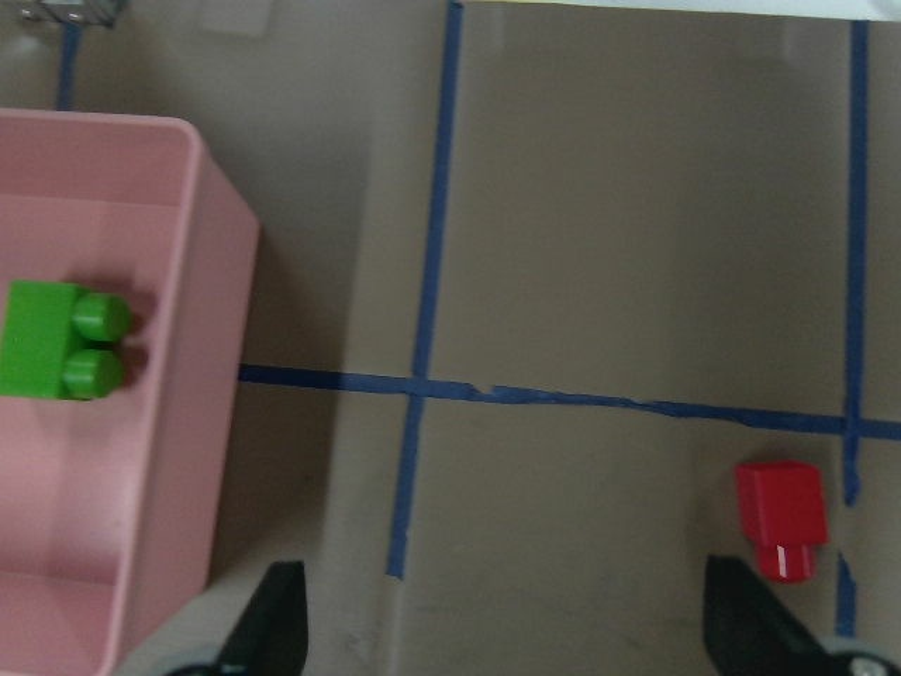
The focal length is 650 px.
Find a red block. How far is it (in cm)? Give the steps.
Location: (780, 493)
Endpoints: (776, 462), (791, 582)
Apparent size = sqrt((791 - 776)**2 + (582 - 462)**2) = 121 px
Real size ~ 6.0 cm
Distance from the camera = focal length * real size / apparent size = 650 * 6.0 / 121 = 32.2 cm
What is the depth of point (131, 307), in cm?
38.7
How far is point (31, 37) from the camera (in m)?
0.417
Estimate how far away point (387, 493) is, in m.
0.368
